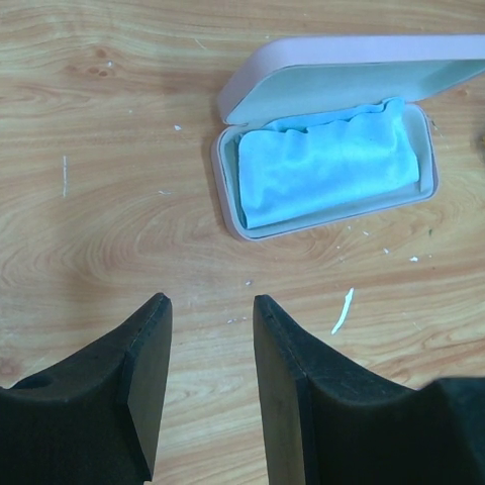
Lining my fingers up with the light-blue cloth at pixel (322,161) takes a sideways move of 69 mm right.
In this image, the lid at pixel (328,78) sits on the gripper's right.
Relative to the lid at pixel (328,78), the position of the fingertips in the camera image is lower.
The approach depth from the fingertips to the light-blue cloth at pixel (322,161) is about 142 mm.
